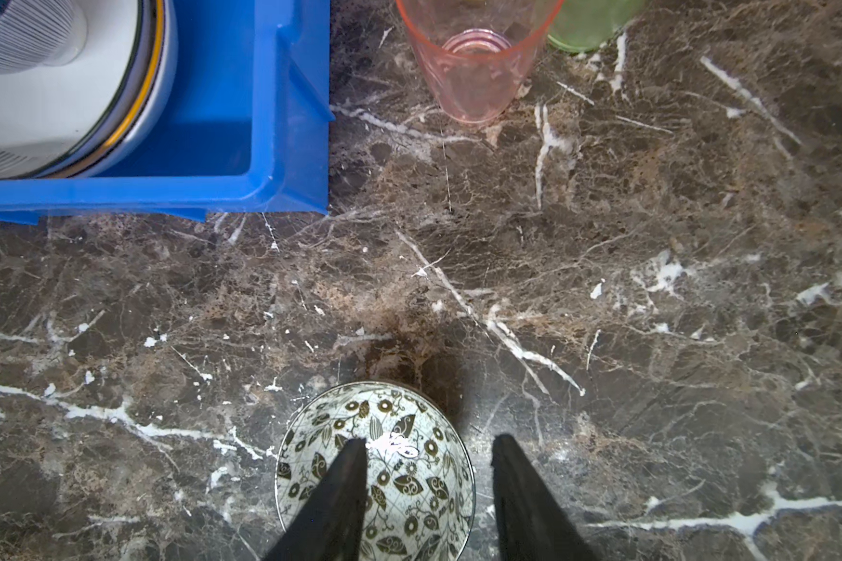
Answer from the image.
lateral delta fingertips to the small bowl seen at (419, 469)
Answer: 6 millimeters left
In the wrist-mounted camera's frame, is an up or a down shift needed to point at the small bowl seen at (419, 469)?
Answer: down
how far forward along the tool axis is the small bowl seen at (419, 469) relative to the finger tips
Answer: 85 millimeters
